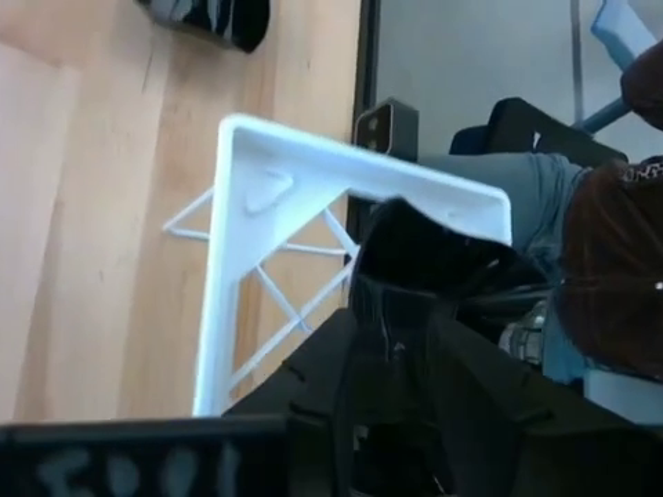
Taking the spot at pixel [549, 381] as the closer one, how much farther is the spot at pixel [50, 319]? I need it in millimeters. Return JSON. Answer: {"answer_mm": 177}
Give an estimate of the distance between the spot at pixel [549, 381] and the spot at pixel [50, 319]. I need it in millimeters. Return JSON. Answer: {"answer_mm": 256}
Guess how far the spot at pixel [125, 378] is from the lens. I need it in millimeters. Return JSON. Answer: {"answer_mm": 259}
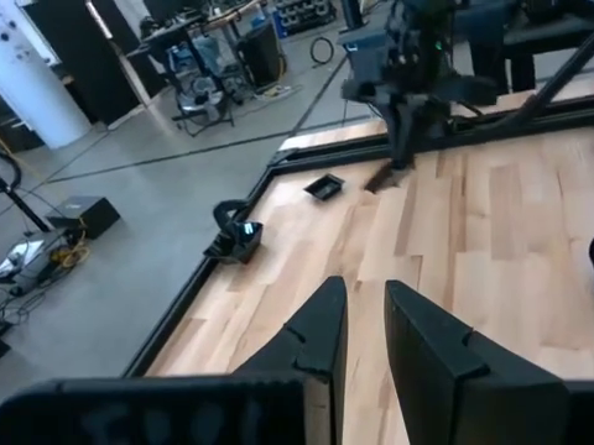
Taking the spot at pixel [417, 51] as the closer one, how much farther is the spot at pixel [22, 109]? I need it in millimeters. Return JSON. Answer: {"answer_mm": 4677}
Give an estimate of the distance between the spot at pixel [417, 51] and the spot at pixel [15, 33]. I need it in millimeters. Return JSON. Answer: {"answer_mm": 5823}
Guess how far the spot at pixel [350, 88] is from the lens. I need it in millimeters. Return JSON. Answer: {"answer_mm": 504}
